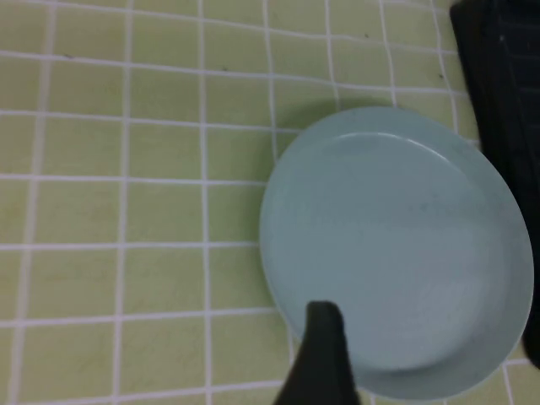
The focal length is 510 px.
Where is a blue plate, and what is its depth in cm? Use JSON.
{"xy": [396, 254], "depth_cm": 35.8}
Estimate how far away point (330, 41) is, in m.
0.417
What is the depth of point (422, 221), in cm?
37.4
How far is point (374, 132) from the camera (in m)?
0.391
